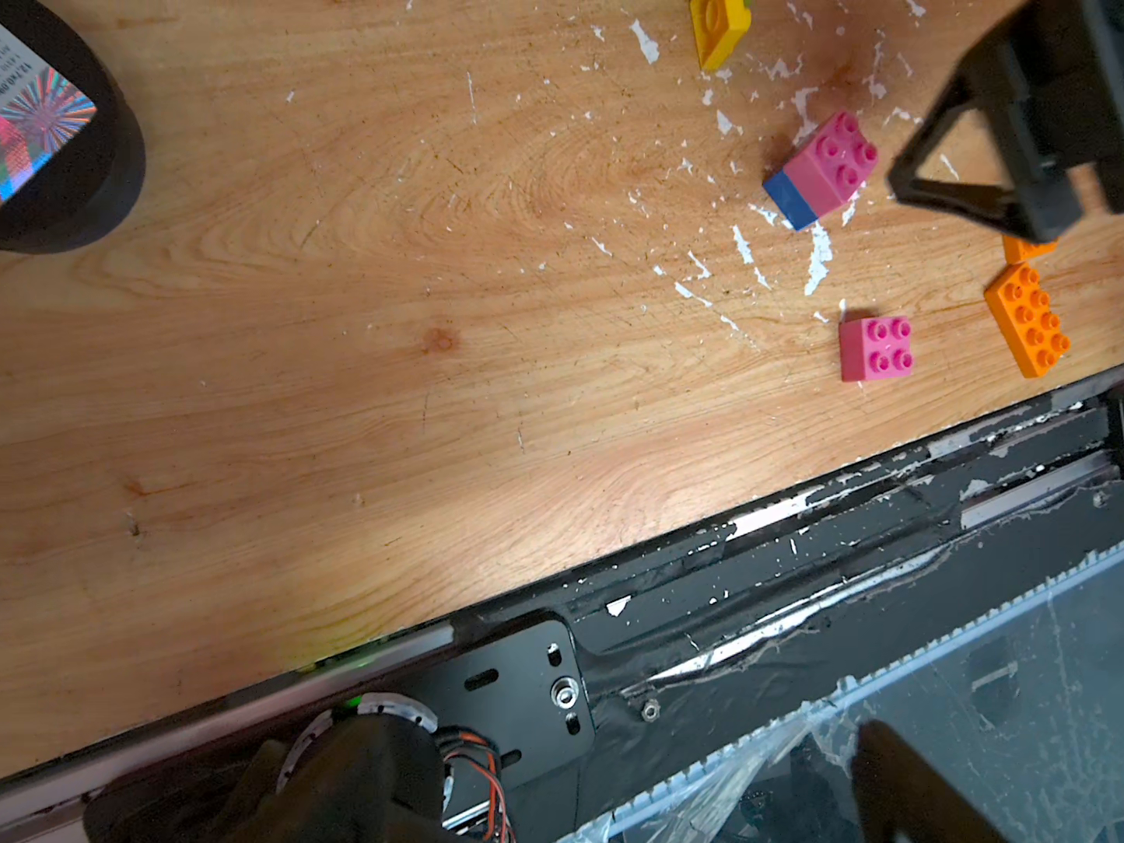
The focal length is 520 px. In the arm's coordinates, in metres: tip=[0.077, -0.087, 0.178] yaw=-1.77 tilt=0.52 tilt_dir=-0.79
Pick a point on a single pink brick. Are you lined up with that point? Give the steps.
Single pink brick: pixel (875, 348)
Spot straight below the gripper: (512, 549)
Offset right in the picture ≈ 0.194 m
Offset up in the picture ≈ 0.094 m
Picture right, in the arm's axes = (cos(yaw), sin(yaw)) = (cos(-1.77), sin(-1.77)) = (-0.198, -0.980)
Picture up, in the arm's axes = (-sin(yaw), cos(yaw)) = (0.980, -0.198)
Move = offset right * picture right + offset up * picture up = 0.194 * (-0.198, -0.980) + 0.094 * (0.980, -0.198) = (0.054, -0.209) m
Goal = tip + move = (0.077, -0.087) + (0.054, -0.209) = (0.131, -0.296) m
Length of the move = sqrt(0.054^2 + (-0.209)^2) = 0.216 m
Lined up (within 0.02 m)? 0.216 >= 0.02, so no
